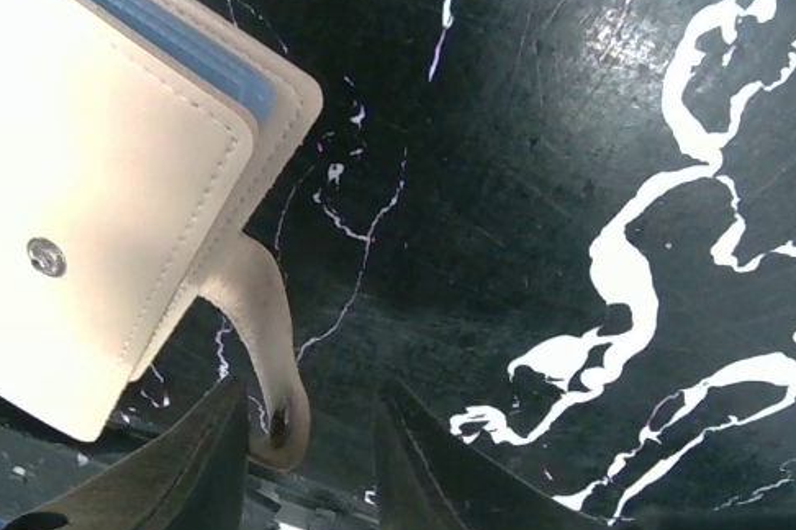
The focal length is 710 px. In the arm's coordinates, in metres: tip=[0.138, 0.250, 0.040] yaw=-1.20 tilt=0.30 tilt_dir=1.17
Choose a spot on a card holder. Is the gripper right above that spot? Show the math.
Card holder: at (87, 123)
Spot straight below the gripper: (332, 308)
Error right in the image ≈ -0.036 m
Error up in the image ≈ 0.058 m
Image right, in the arm's axes = (cos(yaw), sin(yaw)) = (cos(-1.20), sin(-1.20)) = (0.362, -0.932)
Image up, in the arm's axes = (-sin(yaw), cos(yaw)) = (0.932, 0.362)
Move = error right × image right + error up × image up = -0.036 × (0.362, -0.932) + 0.058 × (0.932, 0.362) = (0.041, 0.055) m
New position = tip + move = (0.138, 0.250) + (0.041, 0.055) = (0.179, 0.305) m
Length of the move = √(0.041² + 0.055²) = 0.069 m
Lined up (within 0.02 m)? 0.069 ≥ 0.02, so no
